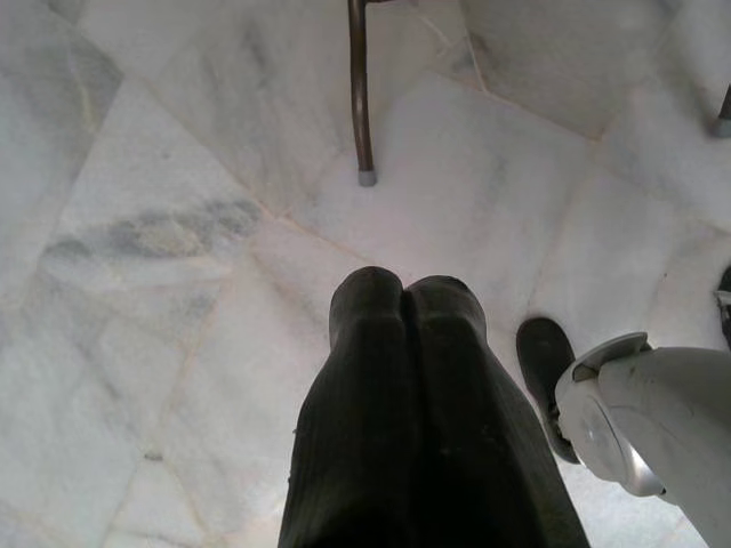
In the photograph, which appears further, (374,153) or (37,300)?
(37,300)

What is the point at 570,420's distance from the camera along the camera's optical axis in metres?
0.390

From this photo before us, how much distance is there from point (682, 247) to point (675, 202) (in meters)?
0.058

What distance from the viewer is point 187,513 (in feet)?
2.330

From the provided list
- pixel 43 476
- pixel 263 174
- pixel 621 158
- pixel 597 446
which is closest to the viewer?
pixel 597 446

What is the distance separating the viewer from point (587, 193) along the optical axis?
0.612 metres

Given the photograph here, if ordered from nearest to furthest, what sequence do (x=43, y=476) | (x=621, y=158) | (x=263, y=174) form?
1. (x=621, y=158)
2. (x=263, y=174)
3. (x=43, y=476)

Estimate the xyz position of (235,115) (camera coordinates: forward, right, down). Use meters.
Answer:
(0.702, -0.198, -0.237)

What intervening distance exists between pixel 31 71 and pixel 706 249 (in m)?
1.062

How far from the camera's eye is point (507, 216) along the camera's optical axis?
2.061 feet

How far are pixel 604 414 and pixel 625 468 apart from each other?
0.035 meters

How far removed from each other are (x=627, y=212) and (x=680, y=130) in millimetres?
123

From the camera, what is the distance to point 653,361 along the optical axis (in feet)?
0.908

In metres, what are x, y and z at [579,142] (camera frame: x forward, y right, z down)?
(0.615, 0.282, -0.174)

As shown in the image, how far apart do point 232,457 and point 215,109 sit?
527 mm

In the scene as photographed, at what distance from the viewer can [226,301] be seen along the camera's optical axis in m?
0.700

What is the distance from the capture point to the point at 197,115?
715mm

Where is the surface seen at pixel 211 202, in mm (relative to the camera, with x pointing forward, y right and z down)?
(706, -235, -107)

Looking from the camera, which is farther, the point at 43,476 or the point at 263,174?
the point at 43,476

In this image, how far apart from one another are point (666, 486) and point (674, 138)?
20.10 inches

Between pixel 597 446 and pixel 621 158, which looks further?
pixel 621 158

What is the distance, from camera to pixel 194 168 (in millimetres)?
713

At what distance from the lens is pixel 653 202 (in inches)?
23.60
